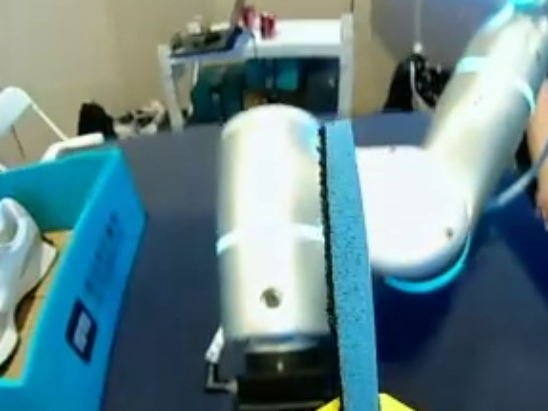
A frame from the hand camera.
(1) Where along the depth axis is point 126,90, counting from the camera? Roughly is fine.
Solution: 2.47 metres
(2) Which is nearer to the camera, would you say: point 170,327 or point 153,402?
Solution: Point 153,402
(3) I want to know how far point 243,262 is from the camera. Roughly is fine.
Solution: 0.30 metres
